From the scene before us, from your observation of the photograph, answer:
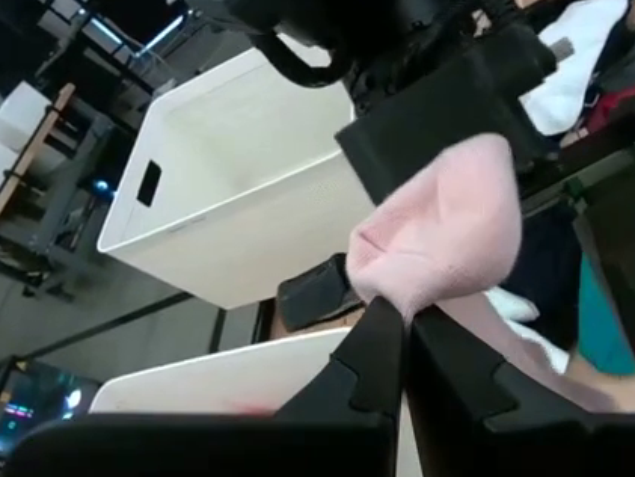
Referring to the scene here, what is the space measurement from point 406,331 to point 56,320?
4411 mm

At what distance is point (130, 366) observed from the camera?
291.1 centimetres

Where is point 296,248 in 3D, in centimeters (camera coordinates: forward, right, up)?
(60.8, -2.5, -1.2)

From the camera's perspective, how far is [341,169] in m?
0.487

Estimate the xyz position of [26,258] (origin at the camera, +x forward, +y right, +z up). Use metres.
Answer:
(3.653, -2.075, -0.146)

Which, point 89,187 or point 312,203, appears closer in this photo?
point 312,203

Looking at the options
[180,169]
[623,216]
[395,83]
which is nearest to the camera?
[623,216]

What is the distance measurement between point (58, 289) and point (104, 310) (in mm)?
789

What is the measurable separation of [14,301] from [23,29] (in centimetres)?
243.4

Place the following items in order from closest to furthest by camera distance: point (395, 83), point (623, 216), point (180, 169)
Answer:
1. point (623, 216)
2. point (395, 83)
3. point (180, 169)

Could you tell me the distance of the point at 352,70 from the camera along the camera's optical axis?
0.206 m

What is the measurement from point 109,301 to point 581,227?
3.701 m

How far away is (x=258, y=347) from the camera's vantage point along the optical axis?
421 mm

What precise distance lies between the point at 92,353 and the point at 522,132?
362.4cm

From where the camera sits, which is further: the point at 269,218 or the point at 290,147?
the point at 290,147

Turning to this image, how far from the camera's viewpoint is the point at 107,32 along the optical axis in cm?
421.3

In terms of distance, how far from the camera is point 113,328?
10.832ft

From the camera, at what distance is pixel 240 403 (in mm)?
516

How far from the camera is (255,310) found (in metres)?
0.762

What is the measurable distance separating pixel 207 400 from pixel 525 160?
476 millimetres

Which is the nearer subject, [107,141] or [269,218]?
[269,218]

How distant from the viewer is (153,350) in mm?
2835

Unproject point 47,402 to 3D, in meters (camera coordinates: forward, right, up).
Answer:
(2.680, -1.417, -0.864)
